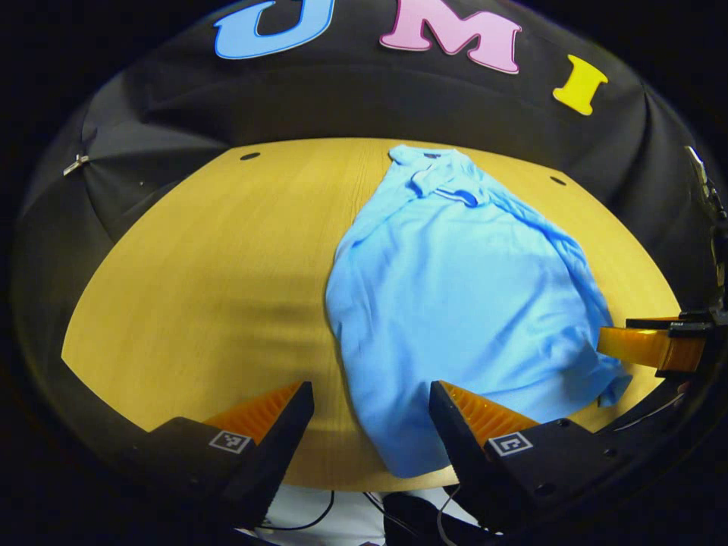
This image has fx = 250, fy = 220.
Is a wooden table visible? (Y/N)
Y.
